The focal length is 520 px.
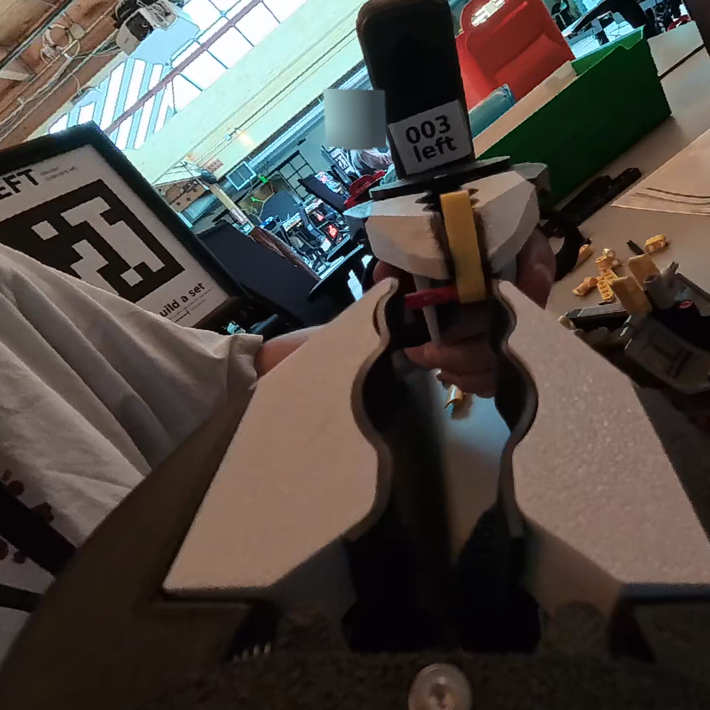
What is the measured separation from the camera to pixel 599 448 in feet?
0.25

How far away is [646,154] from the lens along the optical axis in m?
0.51

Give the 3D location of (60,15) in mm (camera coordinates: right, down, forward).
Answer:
(-2110, -2564, 4335)

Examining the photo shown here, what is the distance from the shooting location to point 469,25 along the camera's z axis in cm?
131.5

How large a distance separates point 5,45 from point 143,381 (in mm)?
5818

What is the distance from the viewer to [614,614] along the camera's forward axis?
59 millimetres

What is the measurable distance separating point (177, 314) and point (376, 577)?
0.59m

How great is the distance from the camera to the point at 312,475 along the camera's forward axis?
81 mm

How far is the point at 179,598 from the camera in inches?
2.70

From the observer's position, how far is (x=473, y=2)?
1.34 metres

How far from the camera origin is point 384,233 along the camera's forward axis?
0.18 m

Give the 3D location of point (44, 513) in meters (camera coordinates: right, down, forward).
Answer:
(-0.167, 0.088, 0.337)

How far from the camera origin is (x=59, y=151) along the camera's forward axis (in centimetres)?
73.1

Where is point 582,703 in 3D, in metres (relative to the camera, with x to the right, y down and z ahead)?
(0.022, 0.033, 0.047)
